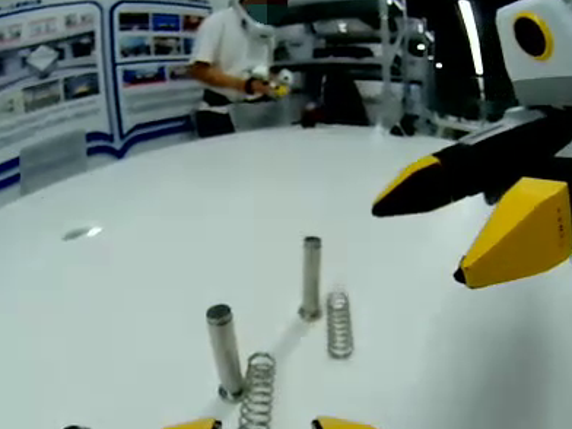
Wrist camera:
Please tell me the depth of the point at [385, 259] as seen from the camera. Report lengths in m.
0.283 m

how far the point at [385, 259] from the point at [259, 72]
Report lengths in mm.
1365 mm

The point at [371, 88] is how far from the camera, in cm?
336.2 cm

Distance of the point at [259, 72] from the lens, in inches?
55.4 in

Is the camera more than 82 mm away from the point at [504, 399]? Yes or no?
yes

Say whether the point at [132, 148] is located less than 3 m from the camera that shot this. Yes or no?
yes

